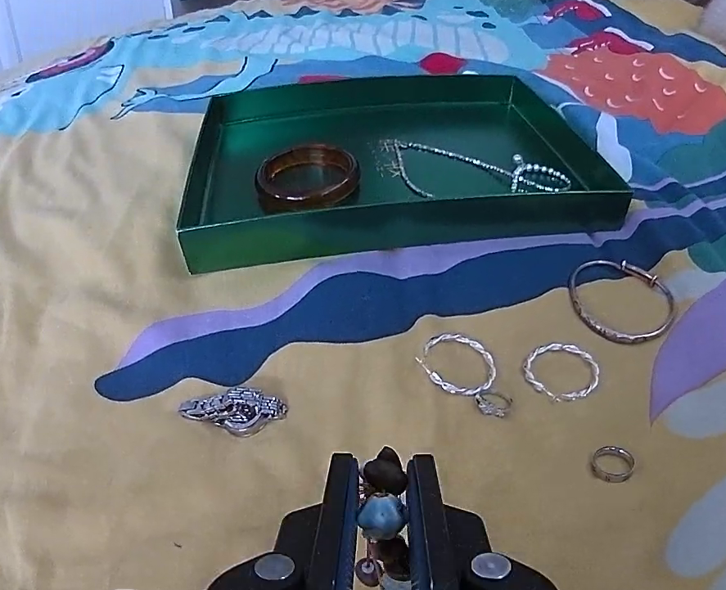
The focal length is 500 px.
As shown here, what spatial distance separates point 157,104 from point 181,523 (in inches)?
18.56

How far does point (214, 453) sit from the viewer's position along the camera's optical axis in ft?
0.725

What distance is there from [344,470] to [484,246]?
23.7cm

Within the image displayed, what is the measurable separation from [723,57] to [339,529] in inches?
24.40

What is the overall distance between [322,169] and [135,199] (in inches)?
5.96

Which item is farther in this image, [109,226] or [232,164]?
[232,164]

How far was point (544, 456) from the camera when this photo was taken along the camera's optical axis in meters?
0.209

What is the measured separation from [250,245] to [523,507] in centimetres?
20.9

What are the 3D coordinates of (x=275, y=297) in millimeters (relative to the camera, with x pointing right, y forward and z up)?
(-50, 287, -1)

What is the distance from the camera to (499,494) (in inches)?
7.80

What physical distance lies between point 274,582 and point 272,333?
0.204 meters

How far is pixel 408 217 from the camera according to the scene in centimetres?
30.2

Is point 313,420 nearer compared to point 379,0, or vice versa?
point 313,420

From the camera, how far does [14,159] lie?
45.1 centimetres

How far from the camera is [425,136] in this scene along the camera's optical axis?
426 mm

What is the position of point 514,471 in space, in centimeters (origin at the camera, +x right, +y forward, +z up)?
(6.7, 20.5, -7.7)

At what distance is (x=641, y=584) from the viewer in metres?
0.158

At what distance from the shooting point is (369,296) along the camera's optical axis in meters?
0.284

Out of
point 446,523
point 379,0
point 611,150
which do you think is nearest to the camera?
point 446,523

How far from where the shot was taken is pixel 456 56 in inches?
20.84

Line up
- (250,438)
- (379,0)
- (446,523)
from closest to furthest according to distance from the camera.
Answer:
(446,523) → (250,438) → (379,0)

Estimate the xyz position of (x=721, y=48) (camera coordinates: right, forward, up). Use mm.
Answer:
(417, 434, 305)

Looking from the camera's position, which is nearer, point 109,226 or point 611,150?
point 109,226
